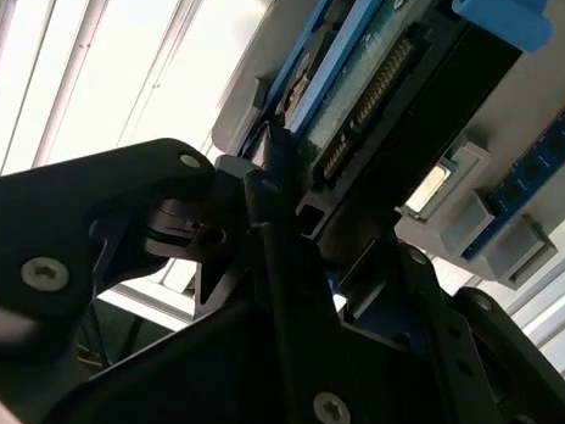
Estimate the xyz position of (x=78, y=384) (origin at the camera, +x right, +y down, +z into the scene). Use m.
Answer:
(-0.028, 0.023, 0.066)

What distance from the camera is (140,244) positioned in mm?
103

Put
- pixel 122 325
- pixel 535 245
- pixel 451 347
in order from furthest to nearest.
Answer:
pixel 122 325 > pixel 535 245 > pixel 451 347

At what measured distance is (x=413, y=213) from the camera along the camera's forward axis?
0.28 meters

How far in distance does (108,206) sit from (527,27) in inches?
3.19

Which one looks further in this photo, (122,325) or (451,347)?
(122,325)

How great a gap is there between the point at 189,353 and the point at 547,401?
0.240 feet

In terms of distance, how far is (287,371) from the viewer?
67 millimetres

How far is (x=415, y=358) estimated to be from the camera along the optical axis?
0.301ft

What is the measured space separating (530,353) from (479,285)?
0.24m

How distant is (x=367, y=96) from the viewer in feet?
0.35

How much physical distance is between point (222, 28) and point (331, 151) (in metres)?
0.16

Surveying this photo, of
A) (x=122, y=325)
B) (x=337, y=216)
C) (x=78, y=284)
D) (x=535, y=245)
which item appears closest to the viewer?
(x=78, y=284)

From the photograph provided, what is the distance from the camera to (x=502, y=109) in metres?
0.25

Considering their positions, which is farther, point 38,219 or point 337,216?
point 337,216

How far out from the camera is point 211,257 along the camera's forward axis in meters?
0.11

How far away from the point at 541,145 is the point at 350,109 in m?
0.19

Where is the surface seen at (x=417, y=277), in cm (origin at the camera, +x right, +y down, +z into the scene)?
(3.2, 1.5, 11.4)

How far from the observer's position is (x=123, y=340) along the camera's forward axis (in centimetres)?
130.0

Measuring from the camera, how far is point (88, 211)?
0.269 ft

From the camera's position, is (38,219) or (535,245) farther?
(535,245)

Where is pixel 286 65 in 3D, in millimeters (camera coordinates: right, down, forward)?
(2, -64, 211)
